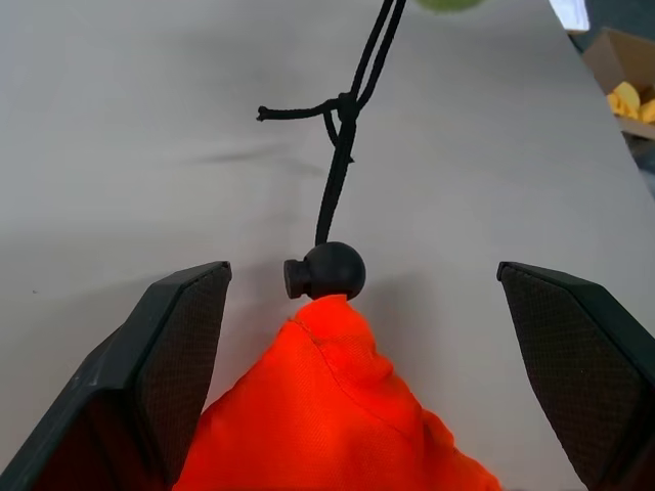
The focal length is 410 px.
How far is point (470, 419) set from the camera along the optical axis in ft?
0.309

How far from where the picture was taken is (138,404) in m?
0.058

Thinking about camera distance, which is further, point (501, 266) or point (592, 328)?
point (501, 266)

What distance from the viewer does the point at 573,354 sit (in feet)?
0.237

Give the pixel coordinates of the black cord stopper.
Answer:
(328, 272)

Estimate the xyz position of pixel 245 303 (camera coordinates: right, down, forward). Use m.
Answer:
(-0.022, 0.015, 0.109)

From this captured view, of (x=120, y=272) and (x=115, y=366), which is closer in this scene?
(x=115, y=366)

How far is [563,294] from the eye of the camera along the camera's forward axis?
7.6cm

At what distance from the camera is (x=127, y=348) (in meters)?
0.062

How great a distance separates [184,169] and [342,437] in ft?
0.297

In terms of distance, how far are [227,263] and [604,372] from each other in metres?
0.082

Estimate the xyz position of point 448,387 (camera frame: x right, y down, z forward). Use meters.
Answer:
(0.031, 0.035, 0.101)

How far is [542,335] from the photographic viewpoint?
0.083 metres

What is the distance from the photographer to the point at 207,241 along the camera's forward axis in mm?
116

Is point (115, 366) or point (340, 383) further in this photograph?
point (340, 383)

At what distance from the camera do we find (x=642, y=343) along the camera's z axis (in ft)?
0.205

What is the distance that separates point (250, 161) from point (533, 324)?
0.094m

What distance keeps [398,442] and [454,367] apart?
1.12 inches
